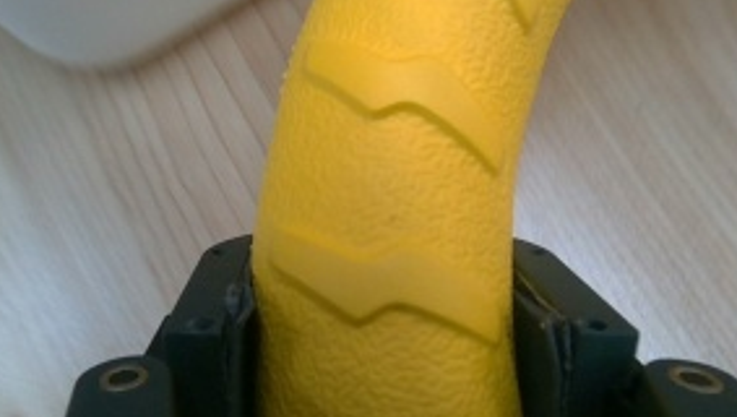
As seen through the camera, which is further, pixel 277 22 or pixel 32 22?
pixel 277 22

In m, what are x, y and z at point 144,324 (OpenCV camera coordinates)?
(-0.064, 0.033, 0.156)

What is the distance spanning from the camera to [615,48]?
0.17 m

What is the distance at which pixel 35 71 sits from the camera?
0.18m

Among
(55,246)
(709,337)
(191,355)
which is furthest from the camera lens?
(55,246)

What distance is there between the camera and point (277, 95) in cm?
17.3

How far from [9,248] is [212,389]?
0.14 meters

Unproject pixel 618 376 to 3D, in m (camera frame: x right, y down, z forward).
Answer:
(0.031, 0.021, 0.072)

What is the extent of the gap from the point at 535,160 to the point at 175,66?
4.45 inches

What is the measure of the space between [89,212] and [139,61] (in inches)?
2.03

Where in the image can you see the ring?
[386, 366]

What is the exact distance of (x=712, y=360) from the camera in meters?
0.14

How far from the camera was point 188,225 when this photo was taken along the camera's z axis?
16.4 centimetres

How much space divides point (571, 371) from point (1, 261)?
168 millimetres

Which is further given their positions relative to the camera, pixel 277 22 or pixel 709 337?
pixel 277 22

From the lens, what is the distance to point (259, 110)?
0.17 m

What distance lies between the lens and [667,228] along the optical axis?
0.497 feet

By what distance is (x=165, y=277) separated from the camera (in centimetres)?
16.0
